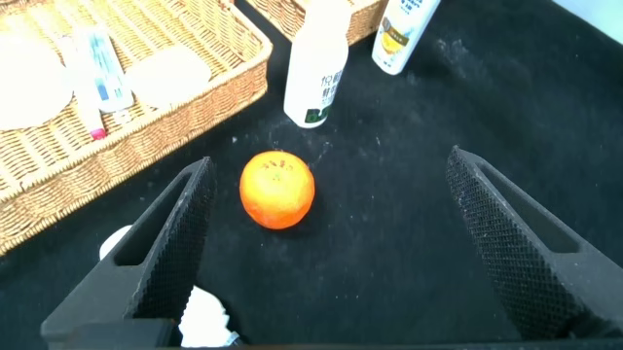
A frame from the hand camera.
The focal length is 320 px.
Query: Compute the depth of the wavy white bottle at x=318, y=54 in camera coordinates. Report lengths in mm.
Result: 307 millimeters
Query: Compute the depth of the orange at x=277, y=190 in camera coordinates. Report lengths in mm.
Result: 277 millimeters
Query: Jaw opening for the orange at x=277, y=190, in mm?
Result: 68 millimeters
